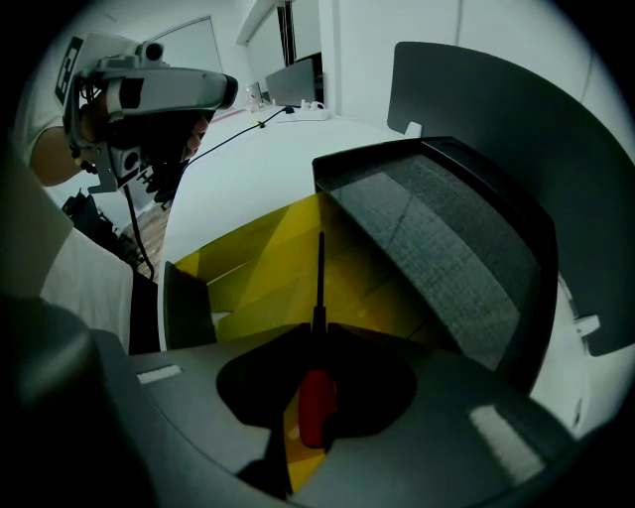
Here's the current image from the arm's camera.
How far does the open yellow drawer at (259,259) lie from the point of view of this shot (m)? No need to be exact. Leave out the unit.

0.15

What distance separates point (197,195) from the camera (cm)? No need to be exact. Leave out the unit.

24

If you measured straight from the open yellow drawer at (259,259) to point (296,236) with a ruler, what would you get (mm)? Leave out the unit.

46

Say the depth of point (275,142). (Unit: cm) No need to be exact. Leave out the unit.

34

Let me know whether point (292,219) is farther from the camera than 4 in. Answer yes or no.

Yes

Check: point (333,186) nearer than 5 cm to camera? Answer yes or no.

No

